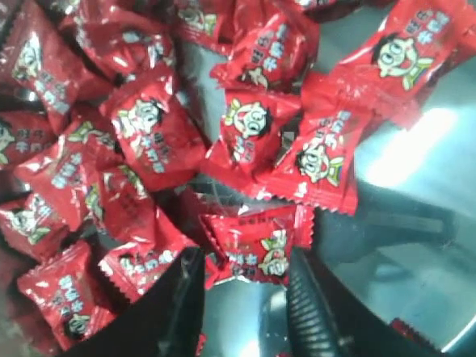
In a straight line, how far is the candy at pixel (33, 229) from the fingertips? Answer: It's 8.3 cm.
